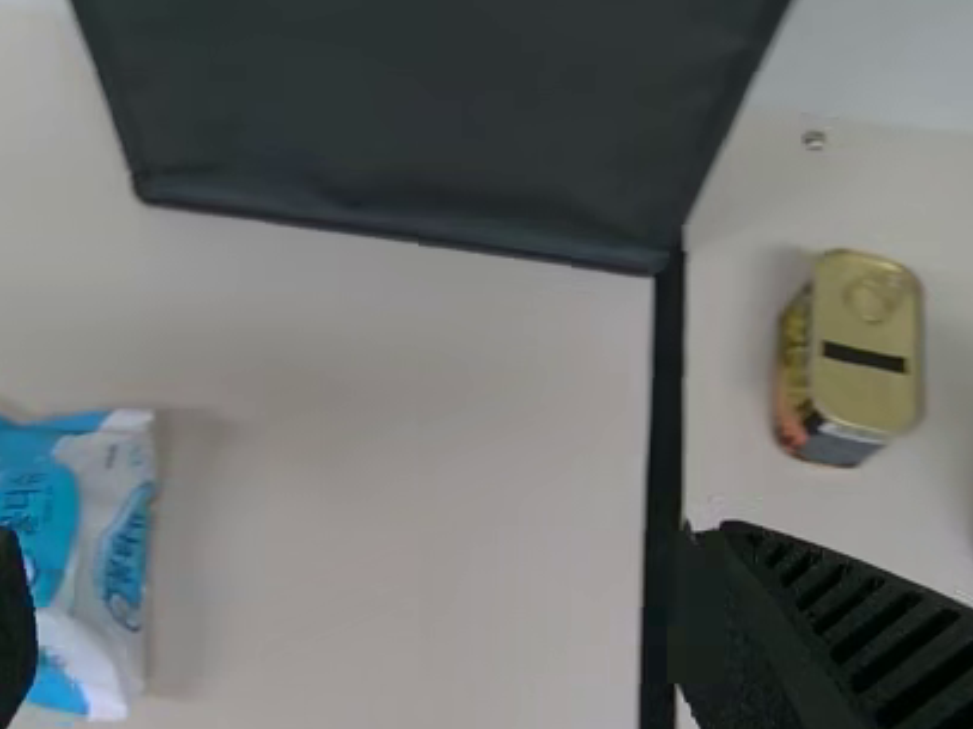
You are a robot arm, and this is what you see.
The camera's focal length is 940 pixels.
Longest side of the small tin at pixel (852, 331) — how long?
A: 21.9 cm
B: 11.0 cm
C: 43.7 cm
B
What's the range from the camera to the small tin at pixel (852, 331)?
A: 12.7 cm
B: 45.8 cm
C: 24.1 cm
B
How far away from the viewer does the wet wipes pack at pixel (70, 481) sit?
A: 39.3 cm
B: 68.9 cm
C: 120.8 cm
A
